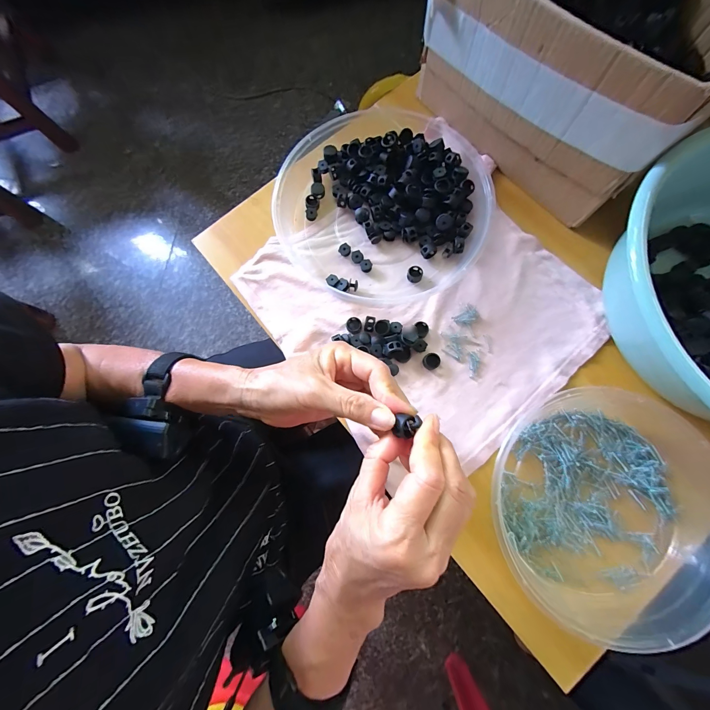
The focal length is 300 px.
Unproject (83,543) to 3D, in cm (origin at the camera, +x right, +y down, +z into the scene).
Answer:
(-15.5, 10.8, 17.4)

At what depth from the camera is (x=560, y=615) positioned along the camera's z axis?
25.4cm

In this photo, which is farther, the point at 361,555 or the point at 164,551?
the point at 164,551

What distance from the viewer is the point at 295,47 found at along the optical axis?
3.729ft

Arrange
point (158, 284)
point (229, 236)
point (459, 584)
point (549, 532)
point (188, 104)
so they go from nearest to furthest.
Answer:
point (549, 532)
point (229, 236)
point (459, 584)
point (158, 284)
point (188, 104)

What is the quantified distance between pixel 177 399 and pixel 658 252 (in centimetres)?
52.1

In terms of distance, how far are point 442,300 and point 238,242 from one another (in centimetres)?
25.4

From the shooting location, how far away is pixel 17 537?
0.146 meters

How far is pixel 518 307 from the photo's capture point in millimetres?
335

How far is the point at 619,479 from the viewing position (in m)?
0.294

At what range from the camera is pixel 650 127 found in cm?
23.6

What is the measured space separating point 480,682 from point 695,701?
532 millimetres

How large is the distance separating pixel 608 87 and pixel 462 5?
15.4 centimetres

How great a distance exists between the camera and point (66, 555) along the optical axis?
0.163 m

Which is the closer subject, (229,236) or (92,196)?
(229,236)

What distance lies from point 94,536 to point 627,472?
43.4 cm

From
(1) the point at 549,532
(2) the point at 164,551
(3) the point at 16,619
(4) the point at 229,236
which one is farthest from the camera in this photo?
(4) the point at 229,236

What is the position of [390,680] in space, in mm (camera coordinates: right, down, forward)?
(84, 773, 720)

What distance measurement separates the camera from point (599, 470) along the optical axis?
0.969 ft

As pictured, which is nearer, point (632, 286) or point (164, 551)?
point (164, 551)

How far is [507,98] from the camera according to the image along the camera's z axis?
0.965 feet

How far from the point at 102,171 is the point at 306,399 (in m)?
1.261

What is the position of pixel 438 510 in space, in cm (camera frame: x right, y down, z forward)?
(4.8, 8.9, 17.4)
